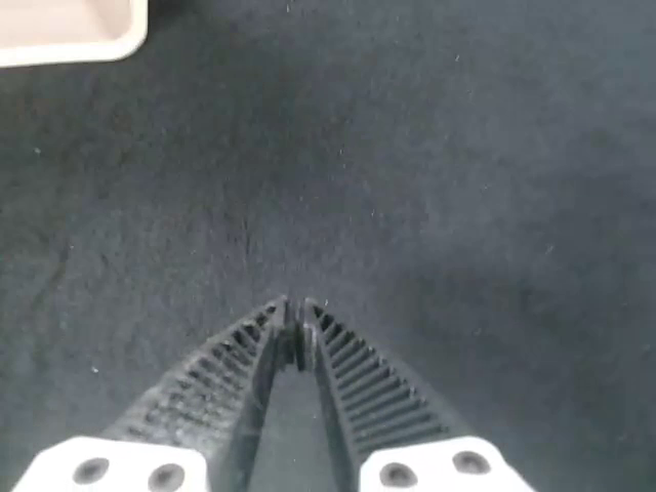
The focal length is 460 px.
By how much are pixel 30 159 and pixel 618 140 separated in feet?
0.90

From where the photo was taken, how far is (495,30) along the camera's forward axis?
0.756ft

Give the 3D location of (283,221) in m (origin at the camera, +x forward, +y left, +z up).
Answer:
(0.207, 0.017, 0.008)

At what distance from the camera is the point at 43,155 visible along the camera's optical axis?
218mm

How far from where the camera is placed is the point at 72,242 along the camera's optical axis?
0.21 meters

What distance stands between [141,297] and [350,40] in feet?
0.51

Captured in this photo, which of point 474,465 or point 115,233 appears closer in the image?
point 474,465

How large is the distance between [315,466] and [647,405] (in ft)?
0.45

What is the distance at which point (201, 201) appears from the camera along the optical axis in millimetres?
210

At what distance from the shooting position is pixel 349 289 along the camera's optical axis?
20.0cm

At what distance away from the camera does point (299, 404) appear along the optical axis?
19.1 cm

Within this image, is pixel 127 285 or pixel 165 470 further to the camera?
pixel 127 285

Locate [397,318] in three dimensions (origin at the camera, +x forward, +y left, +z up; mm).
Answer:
(199, -32, -34)

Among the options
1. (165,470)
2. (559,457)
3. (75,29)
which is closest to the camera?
(165,470)

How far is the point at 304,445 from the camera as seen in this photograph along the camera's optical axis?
187 millimetres

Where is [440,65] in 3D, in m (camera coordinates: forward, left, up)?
(0.226, -0.057, 0.084)

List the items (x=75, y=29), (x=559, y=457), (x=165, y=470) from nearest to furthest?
1. (x=165, y=470)
2. (x=559, y=457)
3. (x=75, y=29)

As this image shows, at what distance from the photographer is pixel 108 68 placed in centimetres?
22.5

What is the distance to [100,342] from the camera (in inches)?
7.79

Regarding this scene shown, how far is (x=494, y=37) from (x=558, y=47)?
0.102ft

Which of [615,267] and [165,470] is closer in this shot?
[165,470]

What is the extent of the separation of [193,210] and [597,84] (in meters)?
0.20

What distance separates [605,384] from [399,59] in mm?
170
